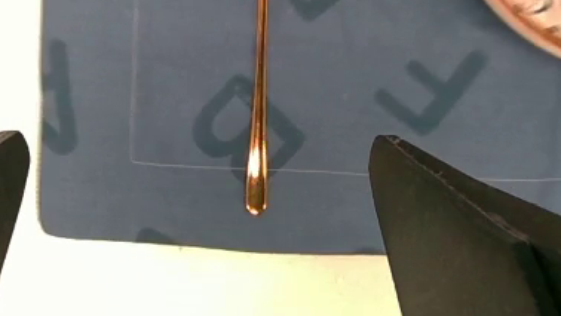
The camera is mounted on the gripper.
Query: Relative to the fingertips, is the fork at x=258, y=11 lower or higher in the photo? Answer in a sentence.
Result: In the photo, the fork at x=258, y=11 appears higher than the fingertips.
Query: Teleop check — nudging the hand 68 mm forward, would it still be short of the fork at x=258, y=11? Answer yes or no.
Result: Yes.
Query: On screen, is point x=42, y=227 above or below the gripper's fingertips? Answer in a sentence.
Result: In the 2D image, point x=42, y=227 is below the gripper's fingertips.
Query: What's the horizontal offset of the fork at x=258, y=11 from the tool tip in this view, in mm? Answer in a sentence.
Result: The off-center distance of the fork at x=258, y=11 from the gripper centerline is 26 mm right.
